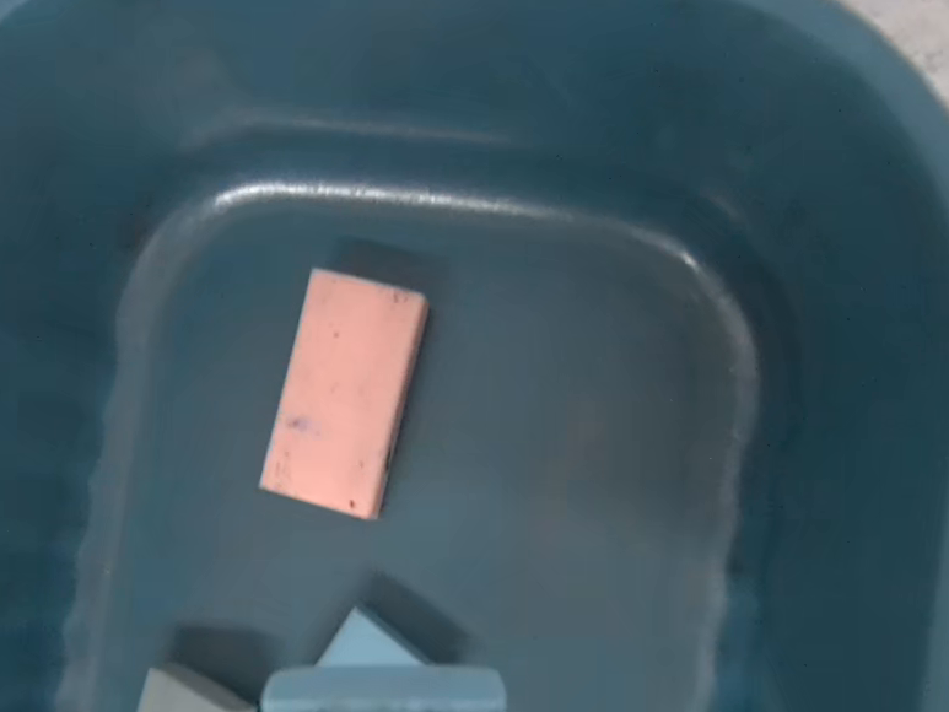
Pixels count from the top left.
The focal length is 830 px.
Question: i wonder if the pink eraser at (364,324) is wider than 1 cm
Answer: Yes

